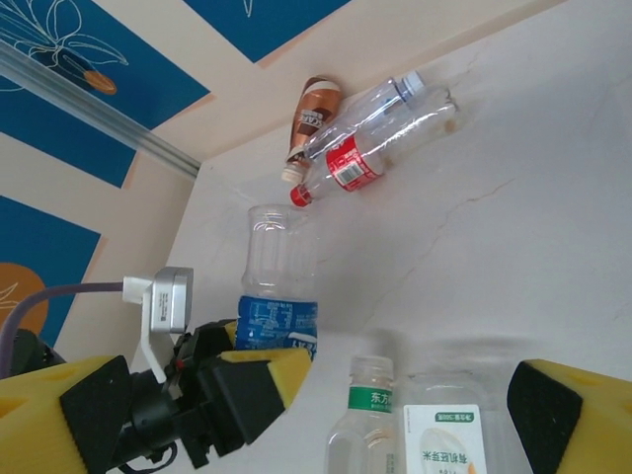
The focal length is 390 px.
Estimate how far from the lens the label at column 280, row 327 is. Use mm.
278
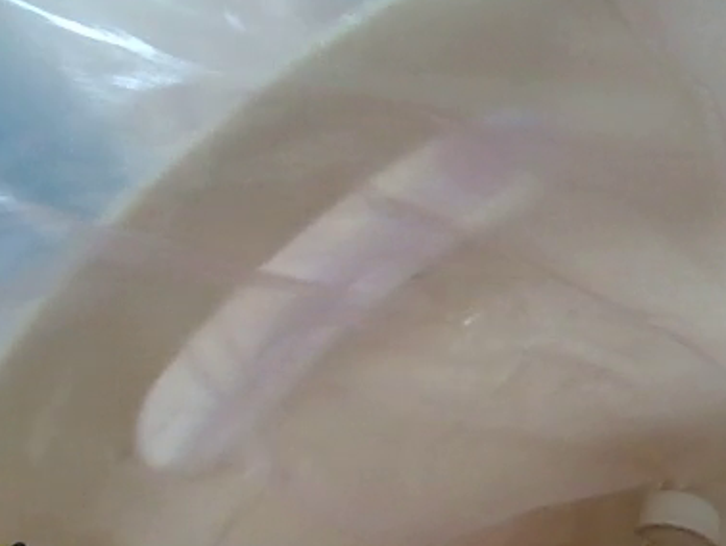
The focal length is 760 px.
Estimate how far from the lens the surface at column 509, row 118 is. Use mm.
126
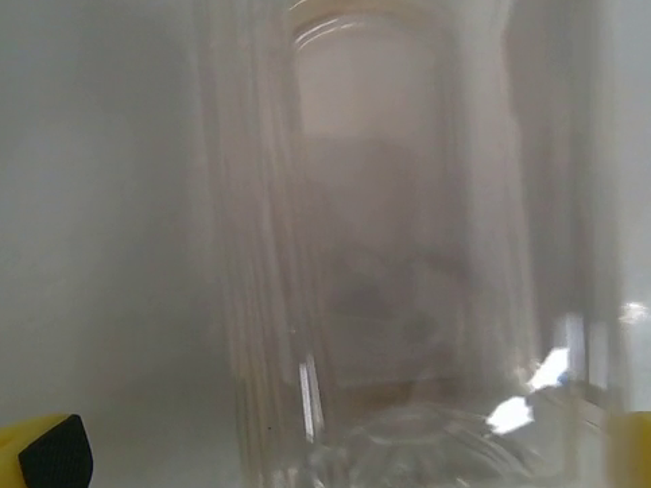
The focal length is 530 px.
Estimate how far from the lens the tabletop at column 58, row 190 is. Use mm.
115
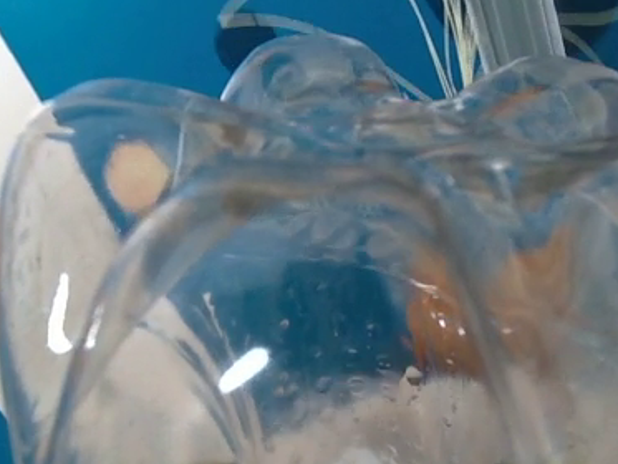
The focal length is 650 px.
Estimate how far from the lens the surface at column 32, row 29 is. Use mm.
361
